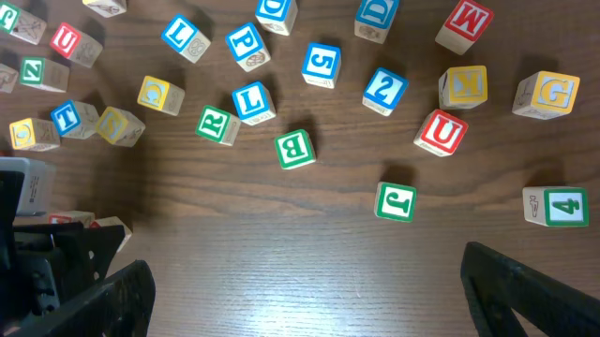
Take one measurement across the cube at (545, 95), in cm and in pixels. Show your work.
True size ≈ 4.0 cm
Edge pixels: (542, 119), (550, 72)
Apparent size = √((550 - 542)² + (119 - 72)²) = 48 px
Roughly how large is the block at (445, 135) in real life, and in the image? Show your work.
True size ≈ 3.4 cm
Edge pixels: (423, 124), (459, 143)
Apparent size = √((459 - 423)² + (143 - 124)²) = 41 px
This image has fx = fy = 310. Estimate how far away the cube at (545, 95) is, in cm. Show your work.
Depth = focal length · true size / apparent size = 310 · 4.0 / 48 = 25.8 cm
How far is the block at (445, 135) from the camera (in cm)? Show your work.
Depth = focal length · true size / apparent size = 310 · 3.4 / 41 = 25.7 cm
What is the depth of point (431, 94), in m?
0.288
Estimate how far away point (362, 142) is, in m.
0.297
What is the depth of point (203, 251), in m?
0.321
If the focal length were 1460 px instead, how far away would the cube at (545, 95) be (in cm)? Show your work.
Depth = focal length · true size / apparent size = 1460 · 4.0 / 48 = 121.7 cm
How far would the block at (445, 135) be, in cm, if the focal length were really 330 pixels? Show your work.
Depth = focal length · true size / apparent size = 330 · 3.4 / 41 = 27.4 cm
